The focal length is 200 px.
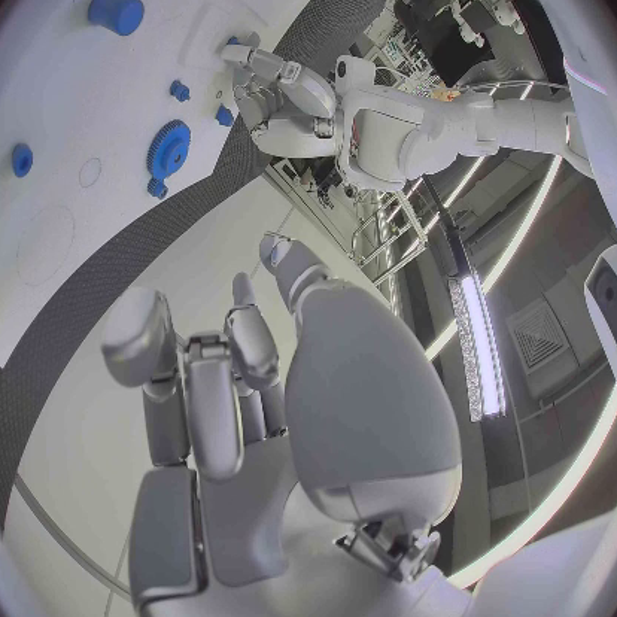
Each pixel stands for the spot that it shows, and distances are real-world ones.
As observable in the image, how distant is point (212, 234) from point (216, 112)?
0.924 meters

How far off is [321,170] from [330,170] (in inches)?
3.82

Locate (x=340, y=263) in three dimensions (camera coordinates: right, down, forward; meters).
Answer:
(0.228, -0.258, 1.408)

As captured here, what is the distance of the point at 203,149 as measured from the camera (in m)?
0.263

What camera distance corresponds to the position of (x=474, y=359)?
1.622ft

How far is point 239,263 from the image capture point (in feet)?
3.796

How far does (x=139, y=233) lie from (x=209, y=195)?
0.221 metres

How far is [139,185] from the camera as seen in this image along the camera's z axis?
17.3cm

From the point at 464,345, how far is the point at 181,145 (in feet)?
2.510

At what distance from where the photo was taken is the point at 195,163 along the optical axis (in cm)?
27.2

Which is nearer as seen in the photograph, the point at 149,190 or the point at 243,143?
the point at 149,190

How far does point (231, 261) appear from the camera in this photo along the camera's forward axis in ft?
3.693

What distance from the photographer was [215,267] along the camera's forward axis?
1.052 metres

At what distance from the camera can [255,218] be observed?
124.9cm

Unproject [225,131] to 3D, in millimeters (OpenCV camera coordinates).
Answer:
(-142, -250, 285)

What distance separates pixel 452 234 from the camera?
61.2cm

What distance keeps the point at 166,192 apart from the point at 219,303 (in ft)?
3.003

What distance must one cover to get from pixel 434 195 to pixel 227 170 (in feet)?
2.302

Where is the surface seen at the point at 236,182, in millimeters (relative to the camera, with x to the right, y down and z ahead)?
(-216, -308, 543)
